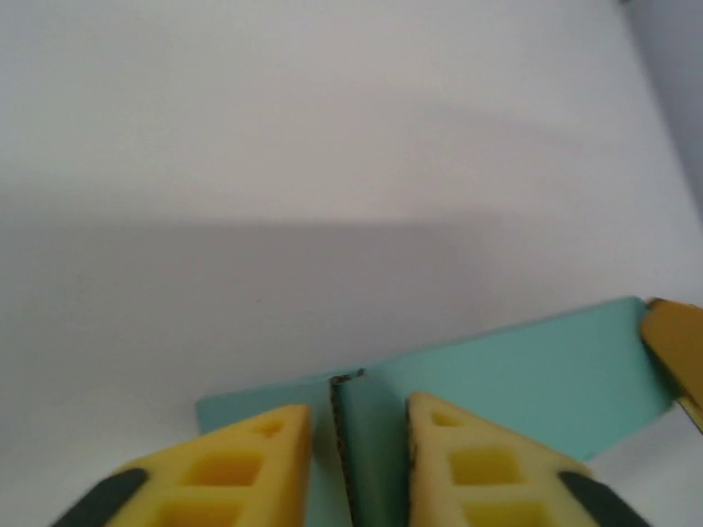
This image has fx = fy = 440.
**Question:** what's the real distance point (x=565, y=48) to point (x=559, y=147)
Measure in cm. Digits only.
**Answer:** 13.7

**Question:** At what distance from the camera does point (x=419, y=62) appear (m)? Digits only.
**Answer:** 0.292

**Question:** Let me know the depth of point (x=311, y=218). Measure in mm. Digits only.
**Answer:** 209

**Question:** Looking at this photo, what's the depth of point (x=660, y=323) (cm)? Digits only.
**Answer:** 17.0

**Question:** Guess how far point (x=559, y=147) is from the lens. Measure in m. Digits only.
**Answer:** 0.370

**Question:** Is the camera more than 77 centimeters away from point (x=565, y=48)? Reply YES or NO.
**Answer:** NO

